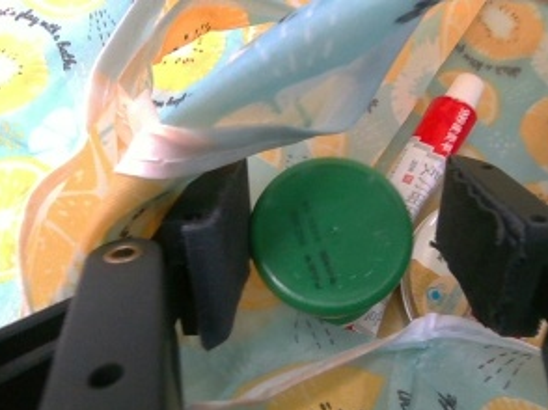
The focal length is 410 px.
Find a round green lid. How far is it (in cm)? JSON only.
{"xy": [330, 232], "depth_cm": 9.4}
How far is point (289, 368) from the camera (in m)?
0.147
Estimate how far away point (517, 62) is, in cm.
20.1
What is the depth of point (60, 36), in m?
0.186
